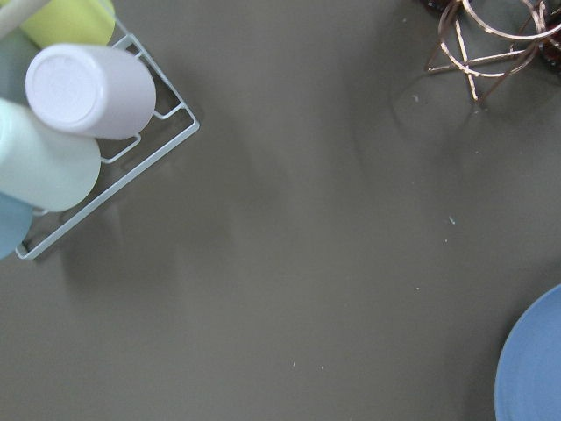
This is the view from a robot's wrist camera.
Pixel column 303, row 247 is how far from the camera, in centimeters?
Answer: Roughly 40.7 cm.
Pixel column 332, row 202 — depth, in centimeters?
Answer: Roughly 41.1 cm.
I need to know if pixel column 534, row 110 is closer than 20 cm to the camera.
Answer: No.
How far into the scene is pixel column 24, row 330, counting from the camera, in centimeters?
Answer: Roughly 42.3 cm.
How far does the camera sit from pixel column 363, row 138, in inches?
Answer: Roughly 16.4 in.
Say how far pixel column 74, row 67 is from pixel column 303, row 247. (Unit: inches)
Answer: Roughly 9.8 in.
